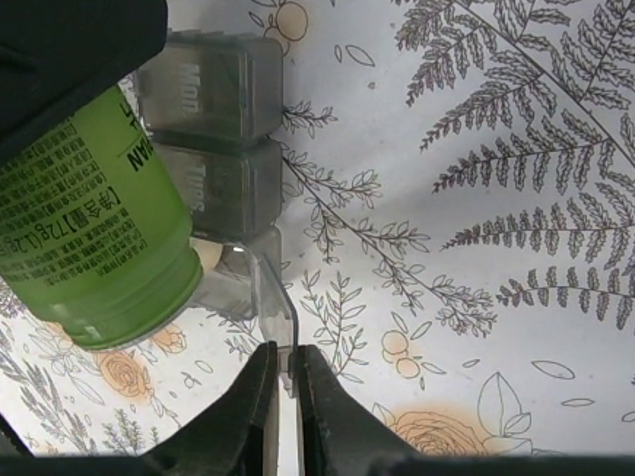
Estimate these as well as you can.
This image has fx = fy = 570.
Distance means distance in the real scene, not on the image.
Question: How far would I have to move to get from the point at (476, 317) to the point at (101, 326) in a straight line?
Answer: 11.1 cm

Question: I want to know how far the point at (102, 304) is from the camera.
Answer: 13.5 cm

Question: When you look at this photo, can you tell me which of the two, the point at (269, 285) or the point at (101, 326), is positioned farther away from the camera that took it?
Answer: the point at (269, 285)

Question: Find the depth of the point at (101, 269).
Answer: 13.2 cm

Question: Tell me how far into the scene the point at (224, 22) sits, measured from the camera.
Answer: 17.4 cm

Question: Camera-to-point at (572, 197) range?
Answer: 15.5 cm

